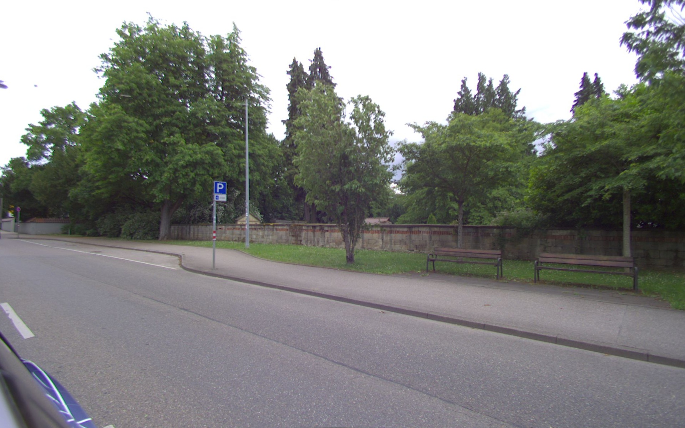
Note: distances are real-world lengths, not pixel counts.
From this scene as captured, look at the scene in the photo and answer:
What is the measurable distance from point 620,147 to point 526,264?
447cm

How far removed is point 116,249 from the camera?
2270 centimetres

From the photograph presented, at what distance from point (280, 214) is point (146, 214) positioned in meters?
29.4

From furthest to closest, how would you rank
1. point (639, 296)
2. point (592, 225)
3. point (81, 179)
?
point (81, 179)
point (592, 225)
point (639, 296)

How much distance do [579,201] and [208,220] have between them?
25.7 metres

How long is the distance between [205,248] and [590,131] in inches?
786

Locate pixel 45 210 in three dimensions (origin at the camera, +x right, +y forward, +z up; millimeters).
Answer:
(-38269, 46646, 256)

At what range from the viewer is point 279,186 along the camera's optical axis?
53.3 metres

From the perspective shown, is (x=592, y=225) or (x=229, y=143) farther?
(x=229, y=143)

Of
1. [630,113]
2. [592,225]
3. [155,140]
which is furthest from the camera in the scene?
[155,140]

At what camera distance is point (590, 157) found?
12283 millimetres

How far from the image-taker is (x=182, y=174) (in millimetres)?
24638

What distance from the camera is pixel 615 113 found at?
10.5 metres

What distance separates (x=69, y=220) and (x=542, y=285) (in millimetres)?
53373

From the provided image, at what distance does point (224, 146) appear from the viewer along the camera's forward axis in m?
27.4

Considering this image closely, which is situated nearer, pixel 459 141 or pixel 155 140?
pixel 459 141

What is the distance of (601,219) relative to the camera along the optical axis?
13.1 m

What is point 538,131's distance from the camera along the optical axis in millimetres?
11724

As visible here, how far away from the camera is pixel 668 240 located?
11698mm

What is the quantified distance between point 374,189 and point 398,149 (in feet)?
5.45

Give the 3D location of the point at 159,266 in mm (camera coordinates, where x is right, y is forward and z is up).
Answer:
(-7001, 14016, -2045)

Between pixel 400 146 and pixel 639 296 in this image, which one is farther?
pixel 400 146

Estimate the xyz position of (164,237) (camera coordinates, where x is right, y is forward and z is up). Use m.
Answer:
(-13.93, 28.72, -1.91)
